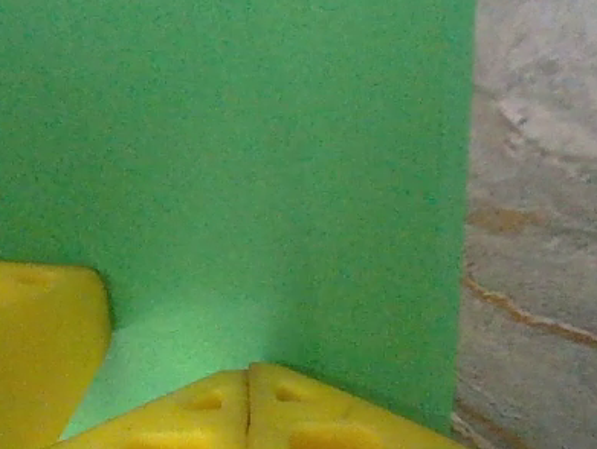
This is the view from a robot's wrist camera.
Prompt: Need depth of point 442,11 from the camera. Give it in cm. A rough figure will do. Say it as you would aloud.
Response: Six centimetres

Prompt: How far off is point 11,400 from whoever took this picture (cm)? A rough figure will do. Say it as you would aloud.
Response: Eight centimetres

Prompt: Is point 498,153 farther from the camera than point 3,2, or is it the other way around?
Response: Point 3,2

Prompt: Depth estimate for point 144,191, please. Give it in cm. A rough figure will do. Say it as you would aloud.
Response: Nine centimetres

Prompt: How far does point 330,199 lie from the point of view of this shot (cm)? A rough figure will do. Say it as you would aloud.
Response: Eight centimetres

Prompt: camera to point 249,139 distance pls
Give it in cm. A rough figure will do. Say it as you would aloud.
Response: Eight centimetres

Prompt: dist point 330,199 to point 144,191 (cm)? A rough figure will do. Say it as you would aloud.
Response: Three centimetres

